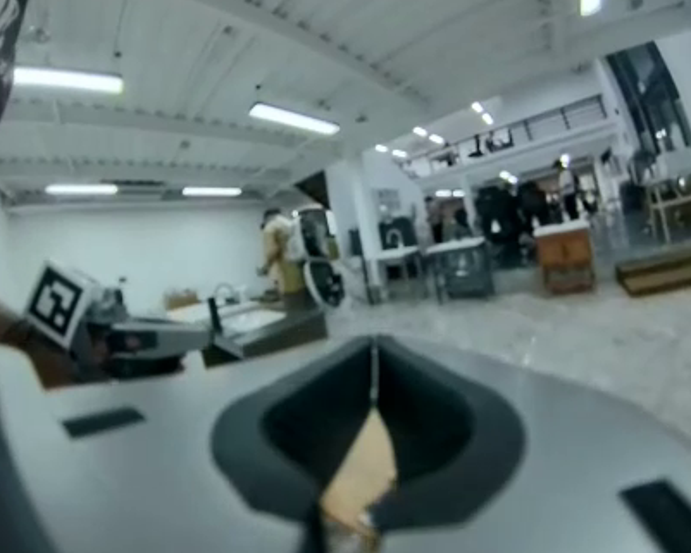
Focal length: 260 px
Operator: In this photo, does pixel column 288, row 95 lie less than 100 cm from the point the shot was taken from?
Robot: no
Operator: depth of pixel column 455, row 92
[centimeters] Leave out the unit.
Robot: 266.5
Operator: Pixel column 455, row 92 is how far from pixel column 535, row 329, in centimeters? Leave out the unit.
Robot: 305.4
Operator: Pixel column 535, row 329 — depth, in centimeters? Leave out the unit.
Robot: 202.4
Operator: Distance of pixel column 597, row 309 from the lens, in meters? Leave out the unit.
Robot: 1.837
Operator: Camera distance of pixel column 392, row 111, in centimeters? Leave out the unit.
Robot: 322.2
